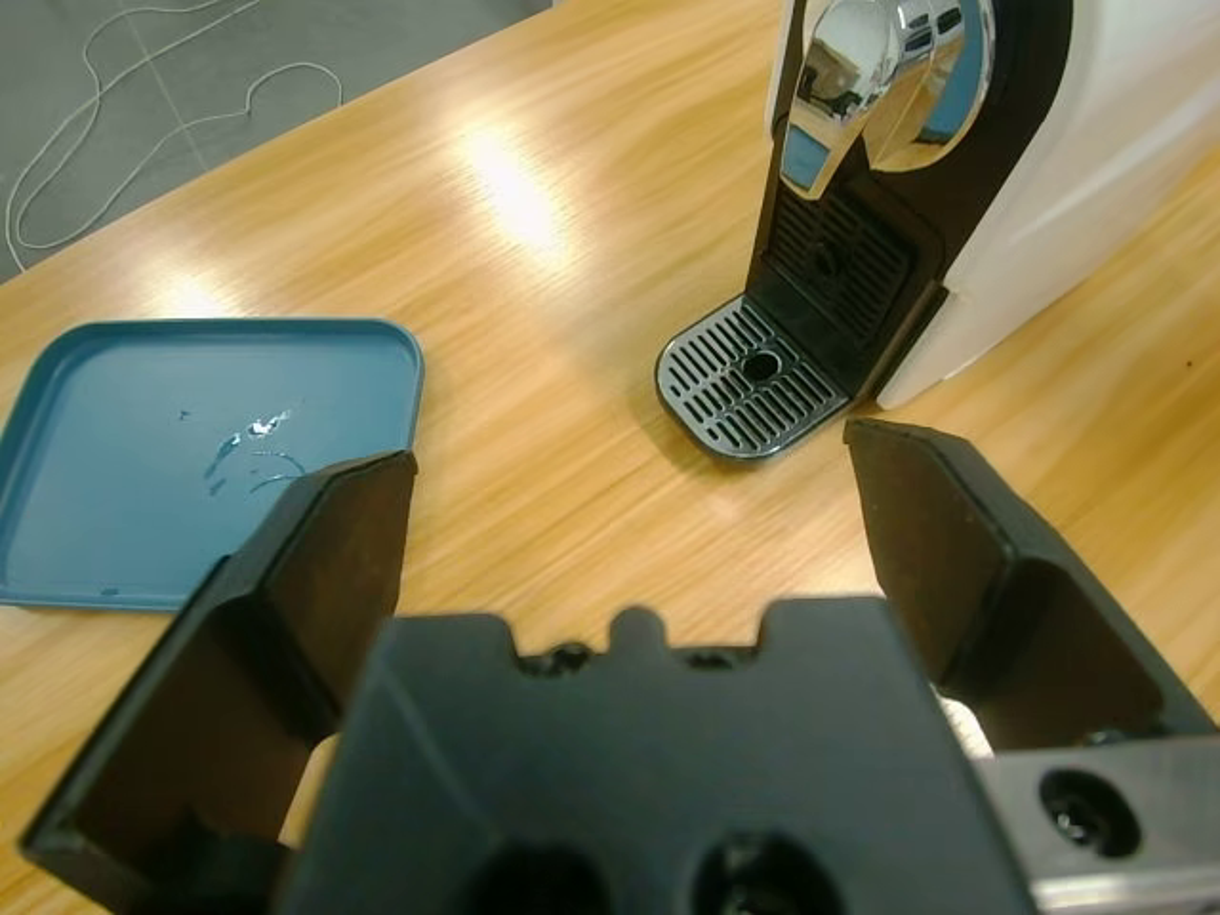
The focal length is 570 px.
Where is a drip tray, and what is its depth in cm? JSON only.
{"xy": [738, 386], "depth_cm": 28.6}
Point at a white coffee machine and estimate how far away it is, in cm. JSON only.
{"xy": [973, 147], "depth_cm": 16.0}
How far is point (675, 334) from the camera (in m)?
0.33
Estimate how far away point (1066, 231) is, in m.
0.21
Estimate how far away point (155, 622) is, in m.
0.28
